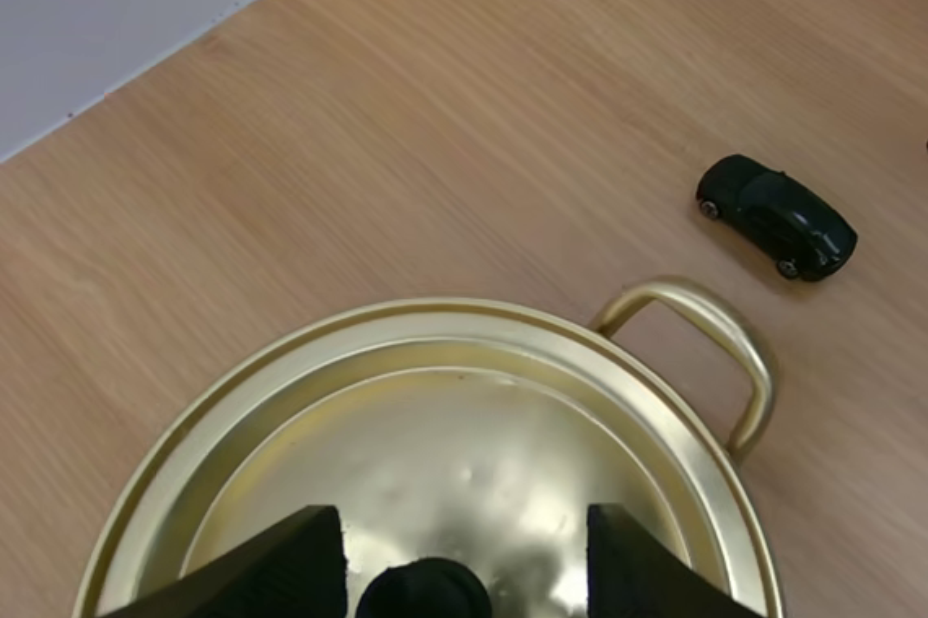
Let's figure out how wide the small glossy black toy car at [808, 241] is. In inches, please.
Best guess: 1.1 inches.
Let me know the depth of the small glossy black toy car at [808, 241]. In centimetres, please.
Maybe 24.8 centimetres.
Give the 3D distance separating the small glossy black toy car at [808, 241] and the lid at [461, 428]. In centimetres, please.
The distance is about 16.3 centimetres.
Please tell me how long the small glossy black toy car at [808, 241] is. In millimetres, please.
66 millimetres.
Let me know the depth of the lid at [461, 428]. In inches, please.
It's about 6.8 inches away.
